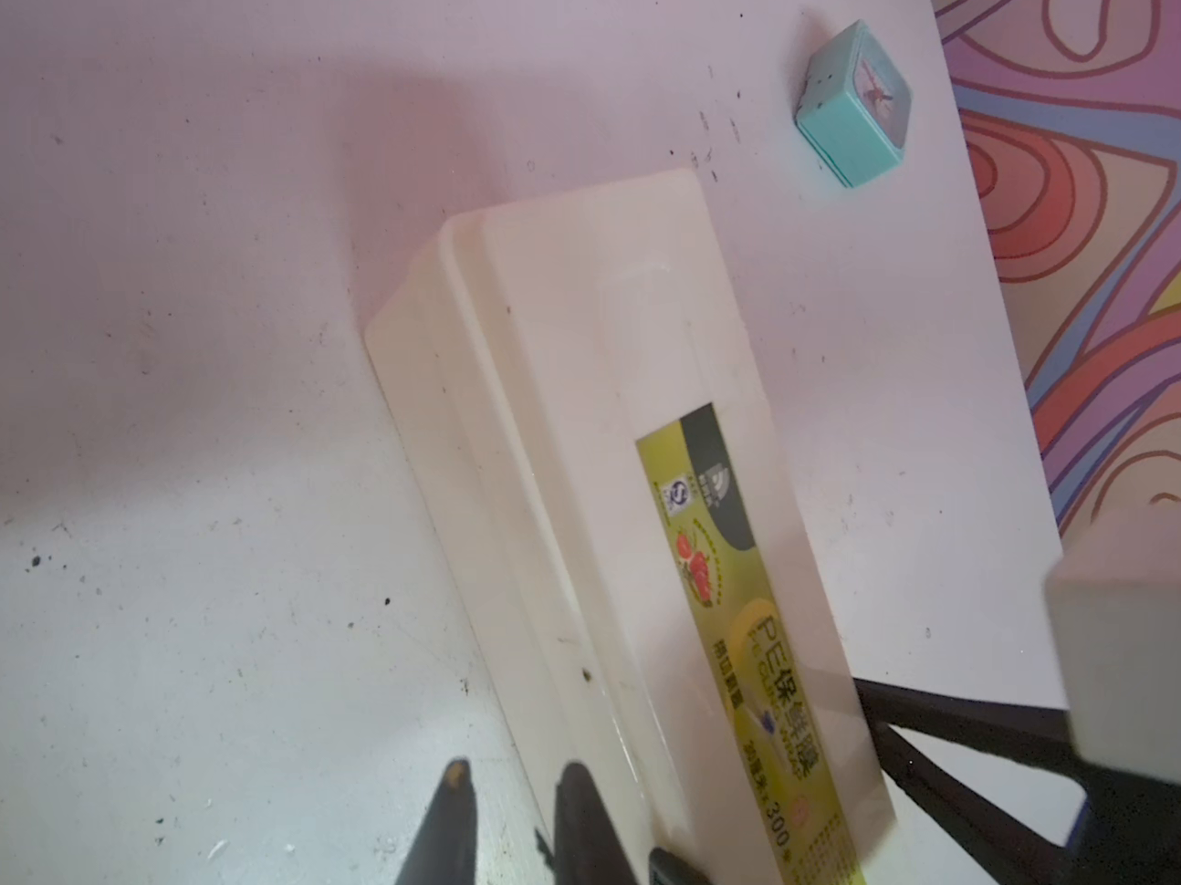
Ignore everything else; how wide is the small teal box at (855, 103)? No need to be exact. Don't use digits.

Sixty-seven millimetres.

Between the small teal box at (855, 103) and the yellow label at (684, 456), which is further from where the shot was taken?

The small teal box.

If I drew a straight line from the yellow label at (684, 456) to the small teal box at (855, 103), how long would it be? No need to be exact. Don't use digits.

Two hundred seventy-eight millimetres.

